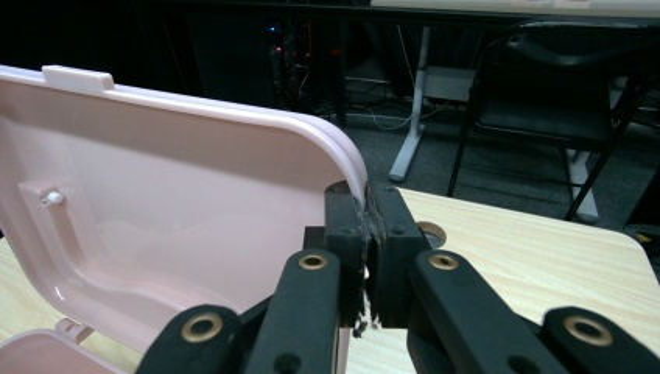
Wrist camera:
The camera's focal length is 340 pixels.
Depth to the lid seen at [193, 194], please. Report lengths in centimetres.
17.2 centimetres.
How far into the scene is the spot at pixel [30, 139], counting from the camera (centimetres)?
19.2 centimetres.
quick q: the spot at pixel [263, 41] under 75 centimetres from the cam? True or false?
False.
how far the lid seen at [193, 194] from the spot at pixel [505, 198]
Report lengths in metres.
1.491 metres.
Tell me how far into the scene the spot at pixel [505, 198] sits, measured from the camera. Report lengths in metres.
1.422 metres.
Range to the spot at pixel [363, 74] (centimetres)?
218.0 centimetres.
